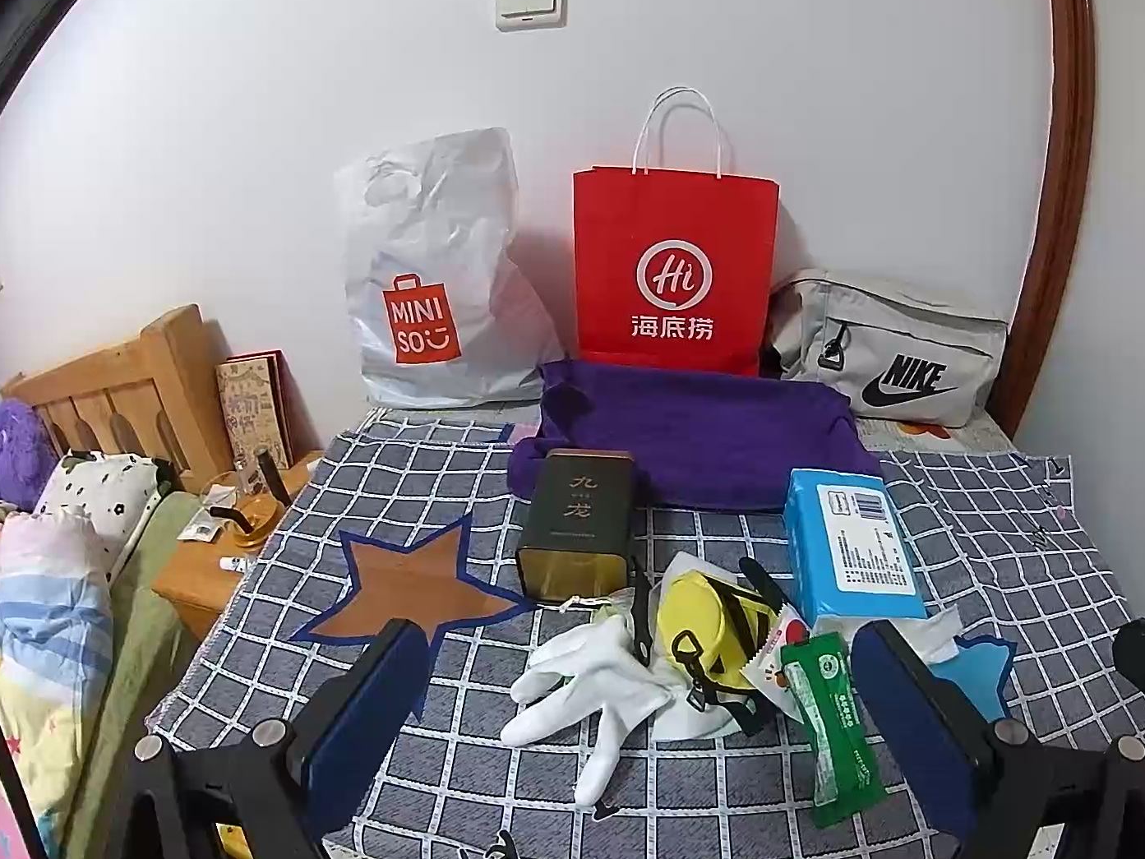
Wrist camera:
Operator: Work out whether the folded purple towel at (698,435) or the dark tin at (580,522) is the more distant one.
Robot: The folded purple towel
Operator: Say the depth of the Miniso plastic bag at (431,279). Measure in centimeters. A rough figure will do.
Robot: Approx. 46 cm
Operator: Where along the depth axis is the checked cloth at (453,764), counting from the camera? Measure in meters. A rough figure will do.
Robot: Approx. 0.27 m
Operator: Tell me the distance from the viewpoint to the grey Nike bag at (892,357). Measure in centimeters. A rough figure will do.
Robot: Approx. 57 cm
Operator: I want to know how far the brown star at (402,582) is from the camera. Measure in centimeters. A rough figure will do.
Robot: Approx. 38 cm
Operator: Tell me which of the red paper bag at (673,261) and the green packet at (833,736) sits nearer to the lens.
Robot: The green packet
